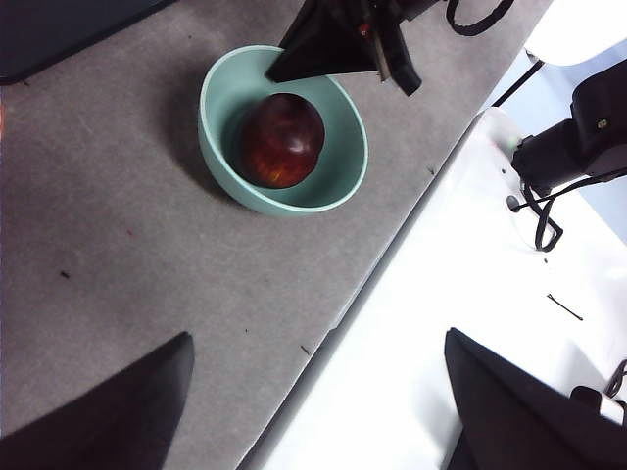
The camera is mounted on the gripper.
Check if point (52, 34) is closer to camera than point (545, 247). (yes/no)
yes
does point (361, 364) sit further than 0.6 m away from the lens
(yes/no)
no
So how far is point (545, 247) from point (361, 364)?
0.270 m
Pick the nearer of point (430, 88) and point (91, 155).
point (91, 155)
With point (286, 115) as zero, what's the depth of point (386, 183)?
0.108 m
